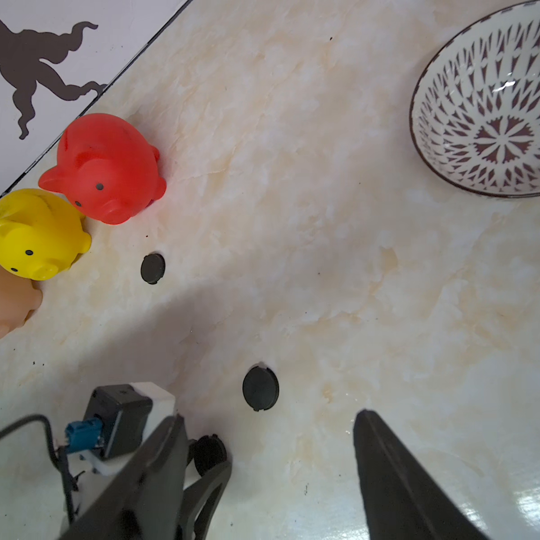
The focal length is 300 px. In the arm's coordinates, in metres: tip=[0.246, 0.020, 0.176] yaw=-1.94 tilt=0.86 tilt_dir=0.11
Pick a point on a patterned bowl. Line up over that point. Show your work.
Patterned bowl: pixel (536, 97)
Where the gripper would land: (373, 383)
Offset right in the image ≈ 0.128 m
Offset up in the image ≈ 0.179 m
Image right, in the arm's axes = (cos(yaw), sin(yaw)) = (cos(-1.94), sin(-1.94)) = (-0.361, -0.933)
Image up, in the arm's axes = (-sin(yaw), cos(yaw)) = (0.933, -0.361)
Move = offset right × image right + offset up × image up = 0.128 × (-0.361, -0.933) + 0.179 × (0.933, -0.361) = (0.121, -0.184) m
Target = tip + move = (0.246, 0.020) + (0.121, -0.184) = (0.367, -0.164) m
Distance to move = √(0.121² + (-0.184)²) = 0.220 m
Lined up to begin with (within 0.02 m)? 0.220 ≥ 0.02, so no
